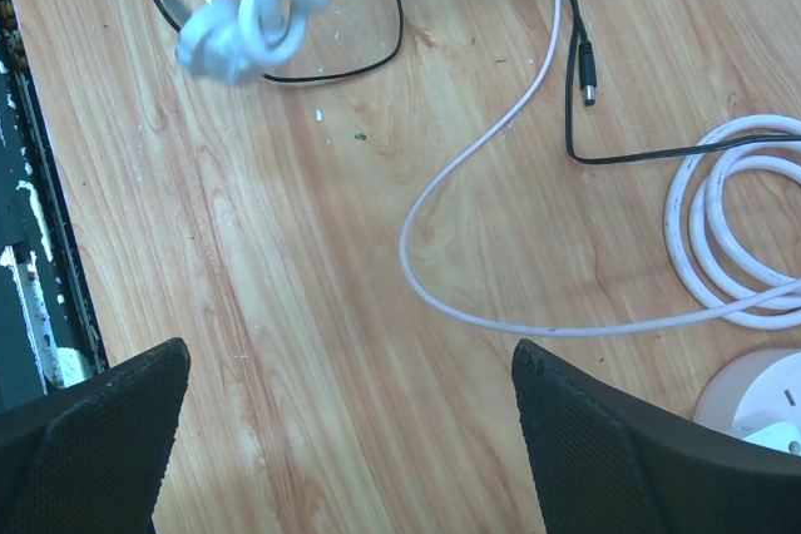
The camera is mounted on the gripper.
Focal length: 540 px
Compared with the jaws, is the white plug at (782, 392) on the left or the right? right
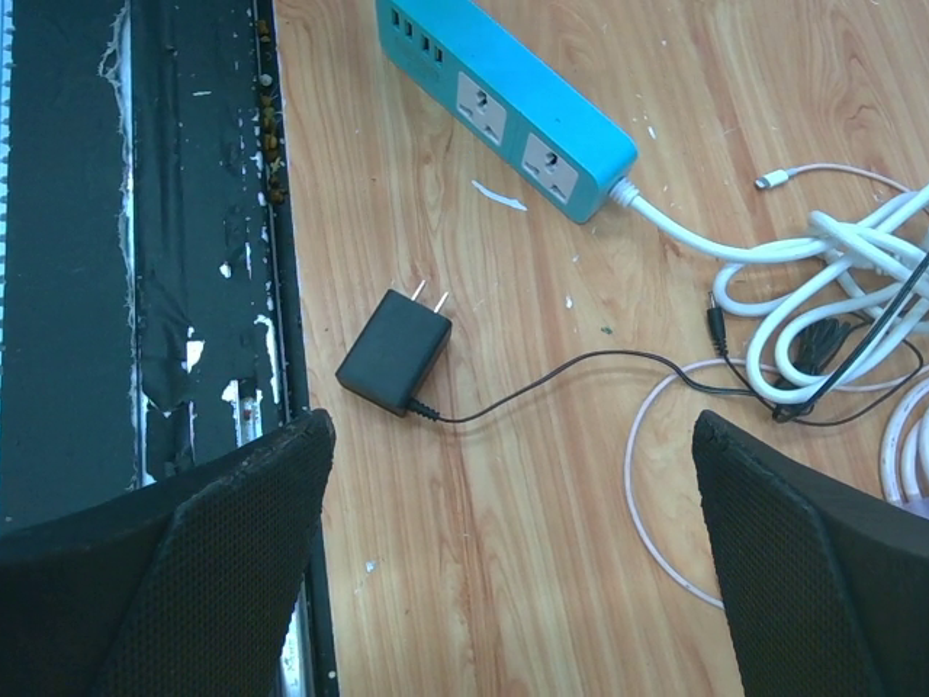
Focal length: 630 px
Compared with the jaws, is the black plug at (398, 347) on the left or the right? left
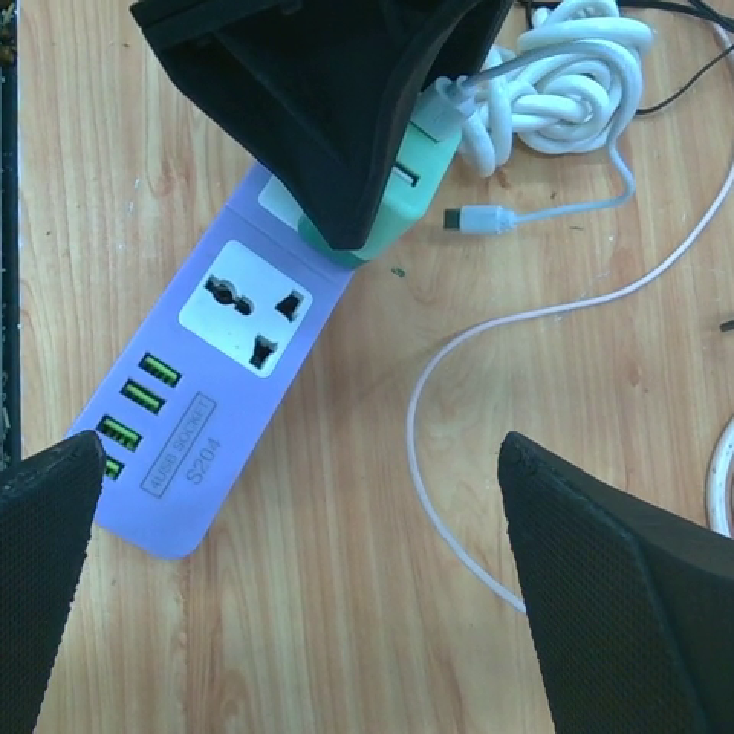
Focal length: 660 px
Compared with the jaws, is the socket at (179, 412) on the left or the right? left
